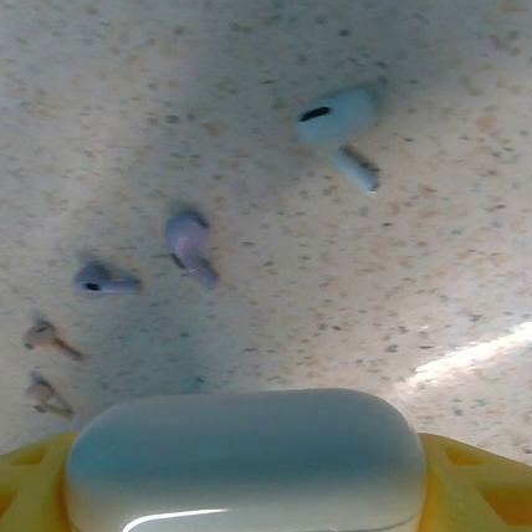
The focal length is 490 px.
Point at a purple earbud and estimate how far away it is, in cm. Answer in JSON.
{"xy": [187, 229], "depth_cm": 18.0}
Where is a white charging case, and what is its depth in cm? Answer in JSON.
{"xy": [303, 481], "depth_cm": 6.7}
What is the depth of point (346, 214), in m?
0.159
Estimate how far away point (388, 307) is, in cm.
17.0
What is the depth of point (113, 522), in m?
0.067
